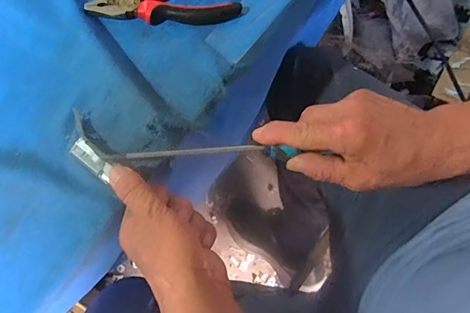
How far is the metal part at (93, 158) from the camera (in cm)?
35.7
